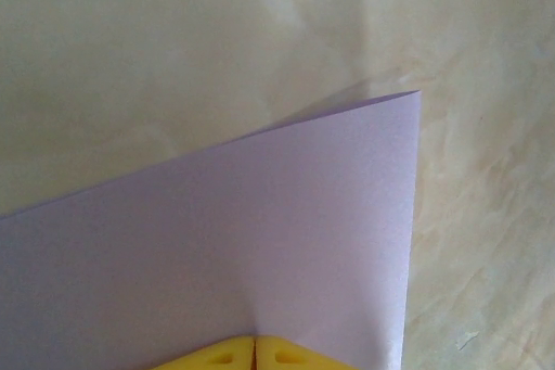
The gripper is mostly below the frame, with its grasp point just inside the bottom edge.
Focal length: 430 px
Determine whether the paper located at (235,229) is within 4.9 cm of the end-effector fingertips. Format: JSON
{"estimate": true}
